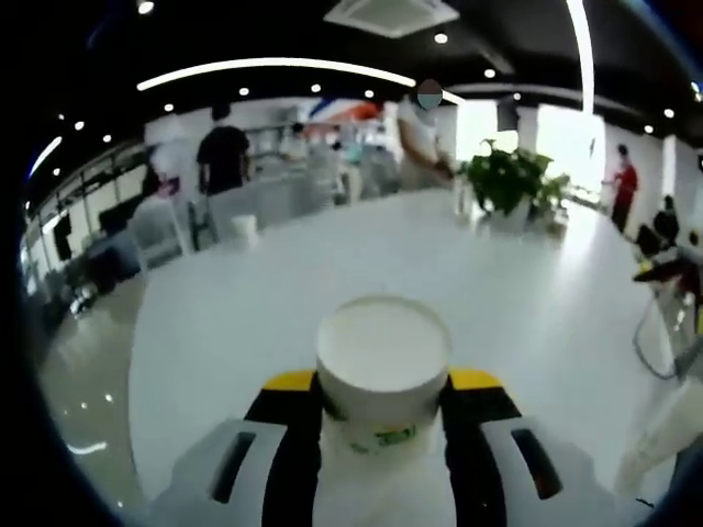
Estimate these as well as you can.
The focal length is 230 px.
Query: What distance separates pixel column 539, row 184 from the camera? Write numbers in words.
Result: Five hundred seventy-four millimetres.
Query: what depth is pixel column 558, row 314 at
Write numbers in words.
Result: Three hundred ten millimetres.
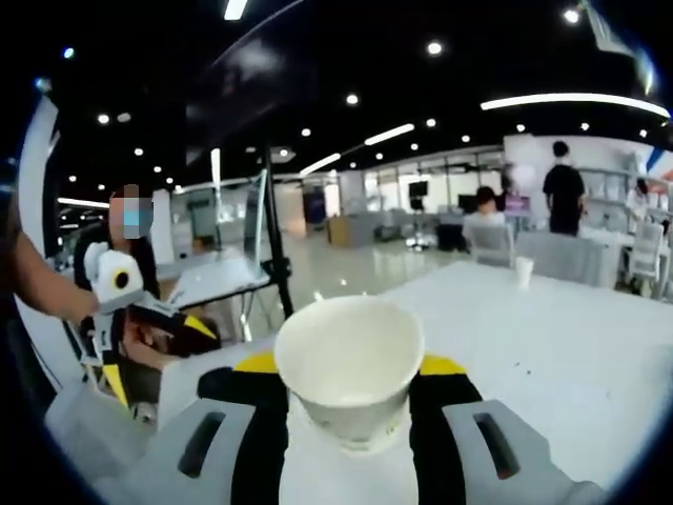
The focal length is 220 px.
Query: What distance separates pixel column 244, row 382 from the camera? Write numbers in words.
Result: Seventy-four millimetres.
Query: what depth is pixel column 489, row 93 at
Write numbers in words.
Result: Two thousand one hundred seventy-eight millimetres.
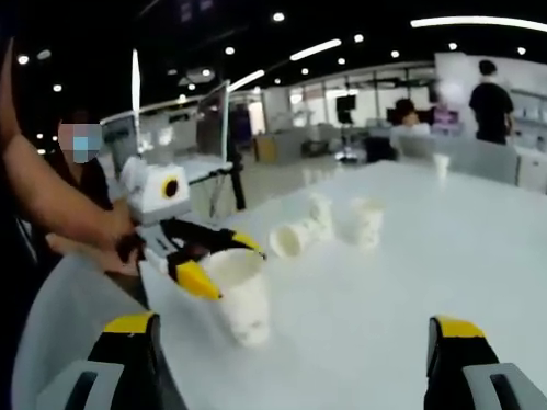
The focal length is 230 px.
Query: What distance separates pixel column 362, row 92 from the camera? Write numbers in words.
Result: Five thousand sixty-seven millimetres.
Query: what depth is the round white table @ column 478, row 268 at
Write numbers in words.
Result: Two hundred seventy-four millimetres.
